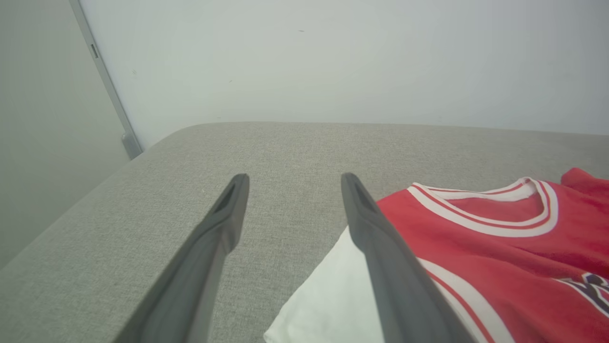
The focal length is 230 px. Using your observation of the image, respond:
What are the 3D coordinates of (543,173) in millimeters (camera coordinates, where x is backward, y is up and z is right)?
(-287, -11, 315)

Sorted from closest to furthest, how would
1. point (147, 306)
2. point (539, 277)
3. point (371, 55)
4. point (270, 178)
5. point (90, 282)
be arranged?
point (147, 306), point (539, 277), point (90, 282), point (270, 178), point (371, 55)

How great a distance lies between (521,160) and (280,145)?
356 mm

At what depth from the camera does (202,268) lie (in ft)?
0.215

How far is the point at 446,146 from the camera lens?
360 mm

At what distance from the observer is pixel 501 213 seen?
0.228 metres

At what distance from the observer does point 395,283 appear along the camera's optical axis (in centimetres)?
5.9

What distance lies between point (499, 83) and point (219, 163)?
0.681 m

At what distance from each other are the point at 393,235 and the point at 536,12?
72.3 centimetres

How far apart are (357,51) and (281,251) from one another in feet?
1.729

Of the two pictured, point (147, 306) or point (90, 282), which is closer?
point (147, 306)

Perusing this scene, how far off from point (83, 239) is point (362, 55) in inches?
24.44

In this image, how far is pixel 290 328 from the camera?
0.170m

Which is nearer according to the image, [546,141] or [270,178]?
[270,178]

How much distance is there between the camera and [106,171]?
71.4cm

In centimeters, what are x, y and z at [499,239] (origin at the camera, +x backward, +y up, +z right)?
(-20.0, -6.7, 17.7)

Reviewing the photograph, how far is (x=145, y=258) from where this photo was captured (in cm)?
22.2

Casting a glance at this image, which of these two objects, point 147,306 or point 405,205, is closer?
point 147,306

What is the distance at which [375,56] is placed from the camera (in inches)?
22.45

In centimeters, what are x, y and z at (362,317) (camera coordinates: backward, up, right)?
(-17.2, -11.5, 4.6)

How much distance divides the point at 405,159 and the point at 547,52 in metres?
0.528

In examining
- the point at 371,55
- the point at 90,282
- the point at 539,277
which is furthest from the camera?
the point at 371,55

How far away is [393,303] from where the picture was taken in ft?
0.186
